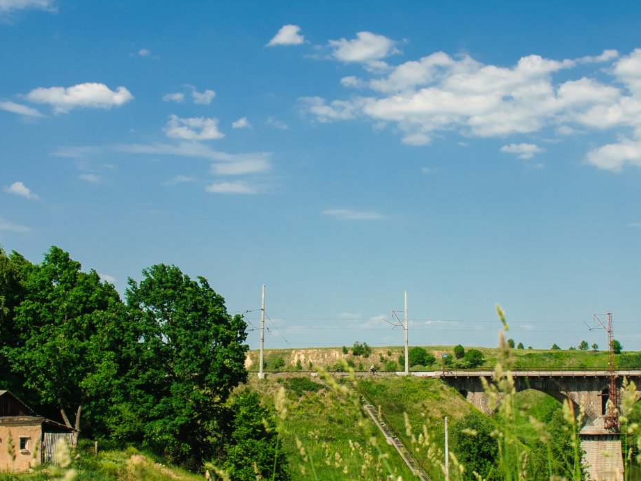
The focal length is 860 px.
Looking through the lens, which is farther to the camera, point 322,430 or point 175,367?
point 175,367

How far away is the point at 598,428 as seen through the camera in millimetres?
42654

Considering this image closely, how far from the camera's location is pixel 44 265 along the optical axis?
4184 cm

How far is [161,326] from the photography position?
121 feet

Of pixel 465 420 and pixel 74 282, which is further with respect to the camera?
pixel 74 282

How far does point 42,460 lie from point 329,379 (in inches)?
51.1

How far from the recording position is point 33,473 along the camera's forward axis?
2.58 metres

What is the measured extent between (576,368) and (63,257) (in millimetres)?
26246

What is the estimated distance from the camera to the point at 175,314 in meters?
36.8

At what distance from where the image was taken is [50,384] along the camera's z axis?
38104mm

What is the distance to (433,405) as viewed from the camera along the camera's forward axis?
47.6 metres

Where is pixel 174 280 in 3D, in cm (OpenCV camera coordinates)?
(-626, 178, 3739)

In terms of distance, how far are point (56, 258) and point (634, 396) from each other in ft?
140

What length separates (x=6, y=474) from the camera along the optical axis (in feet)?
16.5

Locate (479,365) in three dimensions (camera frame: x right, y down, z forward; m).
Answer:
(9.62, 7.52, 51.04)

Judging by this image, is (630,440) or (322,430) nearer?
(630,440)

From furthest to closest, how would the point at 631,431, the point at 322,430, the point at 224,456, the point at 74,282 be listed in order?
the point at 74,282 > the point at 224,456 > the point at 322,430 > the point at 631,431

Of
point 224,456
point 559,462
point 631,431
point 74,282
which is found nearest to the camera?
point 631,431

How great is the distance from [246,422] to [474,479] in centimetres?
2847

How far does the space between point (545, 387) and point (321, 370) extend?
146ft

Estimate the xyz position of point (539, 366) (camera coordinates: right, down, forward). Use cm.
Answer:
(1142, 657, 4395)

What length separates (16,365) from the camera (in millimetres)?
38983

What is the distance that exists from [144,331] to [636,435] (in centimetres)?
3588
